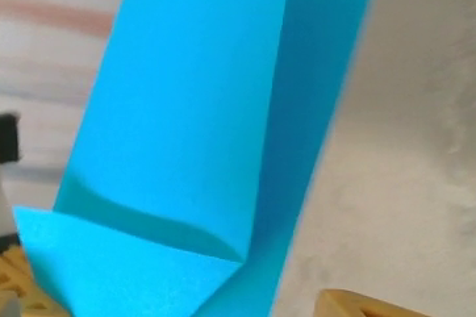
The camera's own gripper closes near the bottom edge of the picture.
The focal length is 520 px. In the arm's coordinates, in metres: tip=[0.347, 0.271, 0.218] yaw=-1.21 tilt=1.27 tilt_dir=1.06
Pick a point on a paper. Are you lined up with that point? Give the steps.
Paper: at (162, 242)
Where the gripper would land, going straight down: right of the image
Gap right in the image ≈ -0.030 m
Gap up in the image ≈ 0.017 m
Image right, in the arm's axes = (cos(yaw), sin(yaw)) = (cos(-1.21), sin(-1.21)) = (0.353, -0.936)
Image up, in the arm's axes = (-sin(yaw), cos(yaw)) = (0.936, 0.353)
Move = gap right * image right + gap up * image up = -0.030 * (0.353, -0.936) + 0.017 * (0.936, 0.353) = (0.005, 0.034) m
Goal = tip + move = (0.347, 0.271) + (0.005, 0.034) = (0.352, 0.305) m
Length of the move = sqrt(0.005^2 + 0.034^2) = 0.034 m
Lined up (within 0.02 m)? 0.034 >= 0.02, so no
